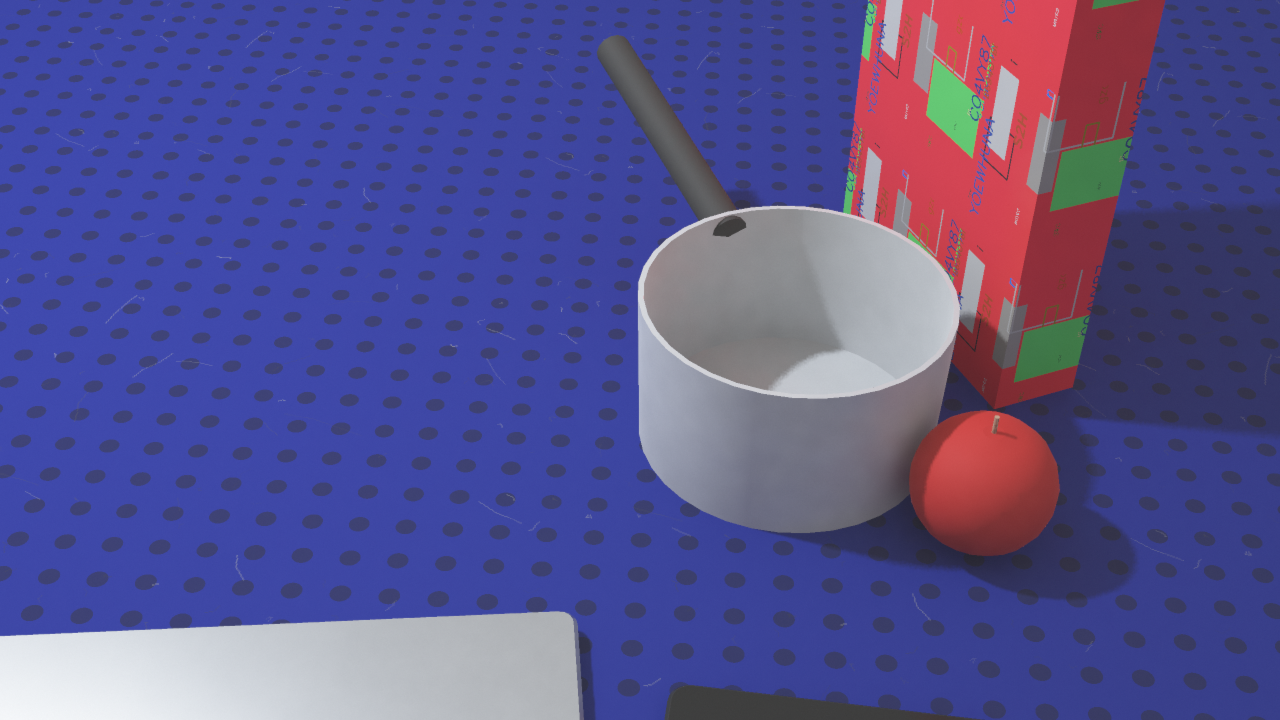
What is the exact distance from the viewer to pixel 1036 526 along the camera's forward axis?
2.732ft

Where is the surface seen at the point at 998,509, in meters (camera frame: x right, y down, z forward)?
(0.177, 0.074, 0.820)

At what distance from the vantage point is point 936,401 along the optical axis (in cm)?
87.1

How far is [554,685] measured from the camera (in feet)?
2.546

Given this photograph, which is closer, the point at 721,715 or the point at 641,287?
the point at 721,715

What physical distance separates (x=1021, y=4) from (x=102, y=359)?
0.556 meters

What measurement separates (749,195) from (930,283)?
0.792 ft

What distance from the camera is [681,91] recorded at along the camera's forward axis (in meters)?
1.233

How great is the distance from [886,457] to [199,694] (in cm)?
35.8

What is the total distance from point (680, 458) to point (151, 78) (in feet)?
1.919

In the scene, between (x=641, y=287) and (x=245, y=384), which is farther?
(x=245, y=384)

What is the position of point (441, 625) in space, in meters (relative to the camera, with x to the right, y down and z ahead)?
(-0.096, 0.129, 0.803)

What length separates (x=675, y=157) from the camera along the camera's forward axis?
970mm

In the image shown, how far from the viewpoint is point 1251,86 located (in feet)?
4.121

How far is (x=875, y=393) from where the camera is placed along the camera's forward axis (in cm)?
81.9

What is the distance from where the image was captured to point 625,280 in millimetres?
1047
